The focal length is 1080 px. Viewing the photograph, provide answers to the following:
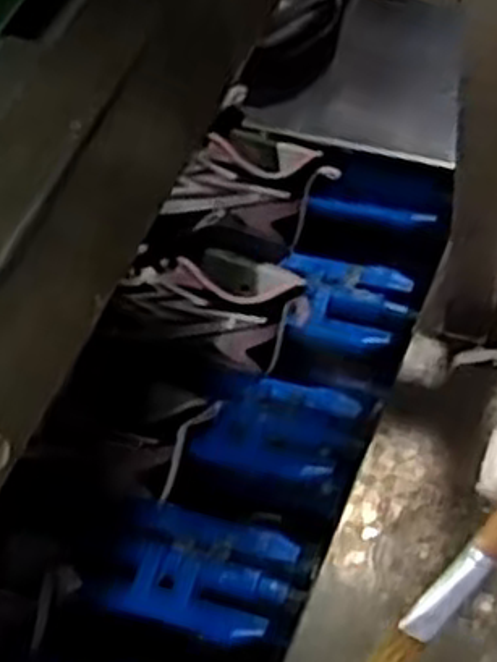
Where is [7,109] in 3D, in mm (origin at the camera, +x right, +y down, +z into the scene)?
(-95, -87, 458)

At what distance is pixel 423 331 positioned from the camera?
85.7 cm

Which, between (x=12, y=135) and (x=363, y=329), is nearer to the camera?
(x=12, y=135)

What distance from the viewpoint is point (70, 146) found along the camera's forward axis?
17.52 inches

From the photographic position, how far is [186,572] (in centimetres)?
77.3

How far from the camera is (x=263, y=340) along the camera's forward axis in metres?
0.897

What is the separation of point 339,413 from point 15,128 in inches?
18.97

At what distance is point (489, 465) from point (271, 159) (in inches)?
27.03

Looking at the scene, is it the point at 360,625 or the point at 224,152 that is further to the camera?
the point at 224,152

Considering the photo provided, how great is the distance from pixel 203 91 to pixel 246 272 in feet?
1.243

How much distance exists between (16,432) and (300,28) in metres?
0.707

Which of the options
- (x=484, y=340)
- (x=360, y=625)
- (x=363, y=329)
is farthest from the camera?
(x=363, y=329)

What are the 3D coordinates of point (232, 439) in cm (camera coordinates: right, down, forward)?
(-1.3, 8.5, 85.0)

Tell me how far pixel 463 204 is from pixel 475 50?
117mm

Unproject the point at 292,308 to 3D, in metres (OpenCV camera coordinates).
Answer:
(0.037, -0.018, 0.912)

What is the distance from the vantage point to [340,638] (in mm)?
690

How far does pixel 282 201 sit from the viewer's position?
38.88 inches

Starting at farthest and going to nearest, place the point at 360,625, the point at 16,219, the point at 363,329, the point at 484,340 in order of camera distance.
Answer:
1. the point at 363,329
2. the point at 484,340
3. the point at 360,625
4. the point at 16,219

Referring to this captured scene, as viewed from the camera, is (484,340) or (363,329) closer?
(484,340)

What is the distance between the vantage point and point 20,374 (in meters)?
0.424

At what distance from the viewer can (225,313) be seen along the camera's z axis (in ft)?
2.949

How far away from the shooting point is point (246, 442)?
0.852 metres

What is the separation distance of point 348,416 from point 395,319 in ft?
0.357
